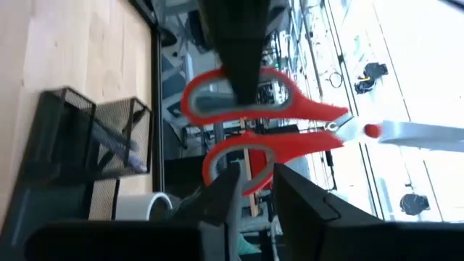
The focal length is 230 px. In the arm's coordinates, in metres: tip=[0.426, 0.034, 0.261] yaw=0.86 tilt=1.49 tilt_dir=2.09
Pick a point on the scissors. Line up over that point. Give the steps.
Scissors: pixel (208, 107)
Where the gripper would land: left of the image
Gap right in the image ≈ -0.009 m, after correcting for the viewing angle (in raw pixels, the point is right of the landing spot)
Gap up in the image ≈ 0.047 m
Image right, in the arm's axes = (cos(yaw), sin(yaw)) = (cos(0.86), sin(0.86)) = (0.652, 0.758)
Image up, in the arm's axes = (-sin(yaw), cos(yaw)) = (-0.758, 0.652)
Move = gap right × image right + gap up × image up = -0.009 × (0.652, 0.758) + 0.047 × (-0.758, 0.652) = (-0.041, 0.024) m
New position = tip + move = (0.426, 0.034) + (-0.041, 0.024) = (0.385, 0.058) m
Length of the move = √((-0.041)² + 0.024²) = 0.048 m
Lined up before moving (within 0.02 m)? 0.048 ≥ 0.02, so no
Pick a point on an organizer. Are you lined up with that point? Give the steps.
Organizer: pixel (89, 143)
Where the gripper would land: left of the image
Gap right in the image ≈ 0.084 m
Gap up in the image ≈ 0.160 m
Image right, in the arm's axes = (cos(yaw), sin(yaw)) = (cos(0.86), sin(0.86)) = (0.652, 0.758)
Image up, in the arm's axes = (-sin(yaw), cos(yaw)) = (-0.758, 0.652)
Move = gap right × image right + gap up × image up = 0.084 × (0.652, 0.758) + 0.160 × (-0.758, 0.652) = (-0.067, 0.168) m
New position = tip + move = (0.426, 0.034) + (-0.067, 0.168) = (0.359, 0.202) m
Length of the move = √((-0.067)² + 0.168²) = 0.181 m
Lined up (within 0.02 m)? 0.181 ≥ 0.02, so no
